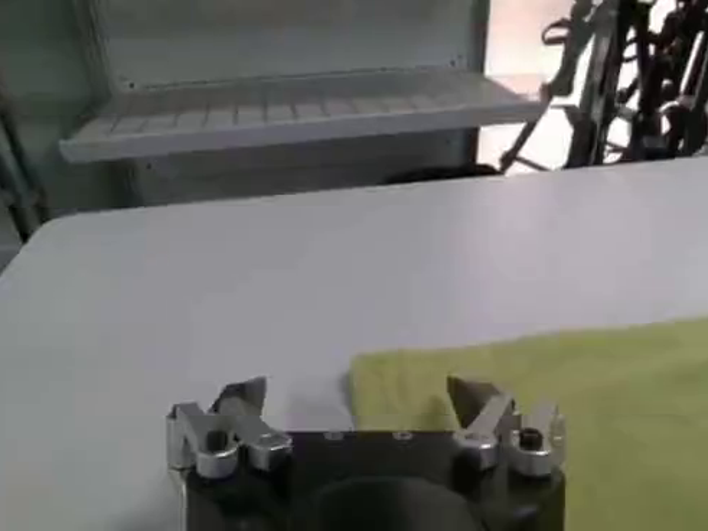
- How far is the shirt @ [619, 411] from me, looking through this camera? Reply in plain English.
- Looking through the camera, the shirt @ [619, 411] is about 22.5cm away.
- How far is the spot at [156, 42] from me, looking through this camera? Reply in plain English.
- Looking through the camera, the spot at [156, 42] is about 107.0cm away.
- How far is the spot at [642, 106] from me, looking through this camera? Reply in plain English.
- Looking through the camera, the spot at [642, 106] is about 104.0cm away.
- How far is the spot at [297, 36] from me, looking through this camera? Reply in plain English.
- Looking through the camera, the spot at [297, 36] is about 112.7cm away.
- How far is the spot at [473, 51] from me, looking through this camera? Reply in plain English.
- Looking through the camera, the spot at [473, 51] is about 122.9cm away.
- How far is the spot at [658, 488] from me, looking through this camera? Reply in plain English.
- Looking through the camera, the spot at [658, 488] is about 19.3cm away.
